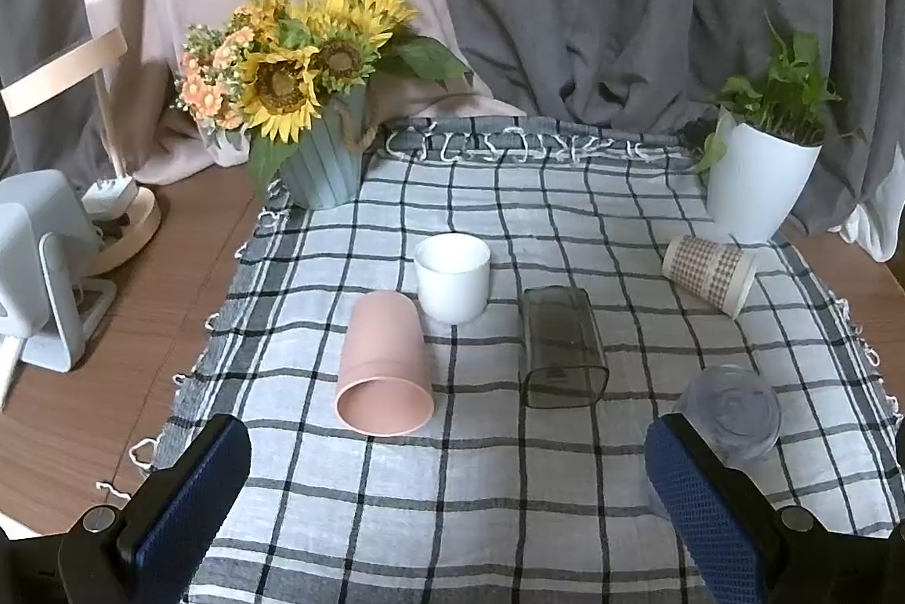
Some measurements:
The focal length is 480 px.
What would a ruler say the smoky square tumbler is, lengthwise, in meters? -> Approximately 0.106 m
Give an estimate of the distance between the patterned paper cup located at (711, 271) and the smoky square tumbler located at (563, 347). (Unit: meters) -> Approximately 0.175 m
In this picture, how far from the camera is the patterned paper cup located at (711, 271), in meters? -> Approximately 0.427 m
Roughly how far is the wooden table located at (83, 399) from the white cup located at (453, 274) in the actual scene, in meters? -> Approximately 0.405 m
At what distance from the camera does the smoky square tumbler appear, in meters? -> Approximately 0.410 m
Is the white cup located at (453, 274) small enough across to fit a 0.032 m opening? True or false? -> False
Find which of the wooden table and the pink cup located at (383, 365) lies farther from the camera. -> The wooden table
